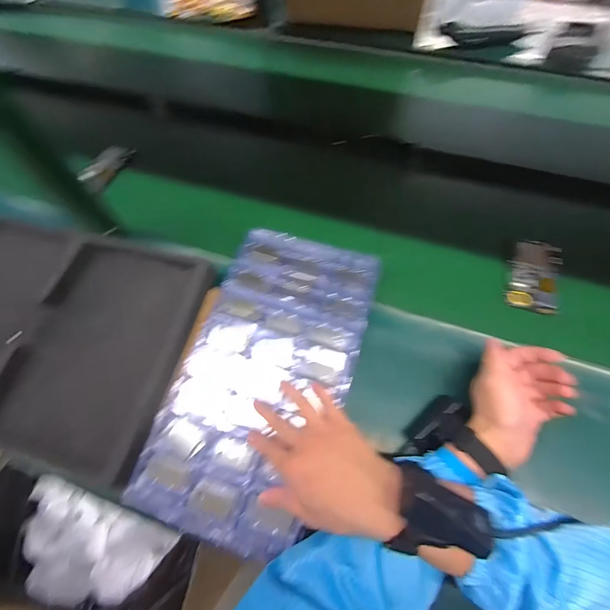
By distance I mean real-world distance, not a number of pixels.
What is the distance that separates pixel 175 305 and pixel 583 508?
643mm

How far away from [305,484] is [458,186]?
555 mm

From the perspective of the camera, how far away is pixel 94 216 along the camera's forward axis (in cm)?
45.2

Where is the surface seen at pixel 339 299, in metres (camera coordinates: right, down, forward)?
(0.048, -0.008, 0.439)

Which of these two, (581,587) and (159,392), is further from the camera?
(159,392)

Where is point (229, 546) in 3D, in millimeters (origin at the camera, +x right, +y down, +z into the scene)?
(-81, 258, 332)

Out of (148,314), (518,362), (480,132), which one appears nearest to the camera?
(518,362)

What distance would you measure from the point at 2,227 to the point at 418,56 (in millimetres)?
949

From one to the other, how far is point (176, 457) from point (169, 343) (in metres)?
0.139

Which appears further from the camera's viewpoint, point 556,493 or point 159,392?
point 556,493

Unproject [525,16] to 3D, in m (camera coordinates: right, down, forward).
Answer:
(0.555, -0.726, 0.785)

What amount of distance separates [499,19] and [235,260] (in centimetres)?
93.3

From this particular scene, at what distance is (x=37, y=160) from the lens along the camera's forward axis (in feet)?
1.235

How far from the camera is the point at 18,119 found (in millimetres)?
354

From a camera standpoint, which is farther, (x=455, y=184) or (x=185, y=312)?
(x=455, y=184)

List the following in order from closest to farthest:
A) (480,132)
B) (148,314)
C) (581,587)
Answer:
(581,587) < (148,314) < (480,132)

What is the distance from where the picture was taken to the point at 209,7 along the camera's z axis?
86.3 cm

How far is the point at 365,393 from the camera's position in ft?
1.385

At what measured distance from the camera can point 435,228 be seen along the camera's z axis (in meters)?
0.612

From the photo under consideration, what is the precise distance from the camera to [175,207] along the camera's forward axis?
0.516m

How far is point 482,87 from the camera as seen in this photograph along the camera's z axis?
2.381 feet

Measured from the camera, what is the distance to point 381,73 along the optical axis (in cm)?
76.3

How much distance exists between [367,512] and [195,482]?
0.672ft
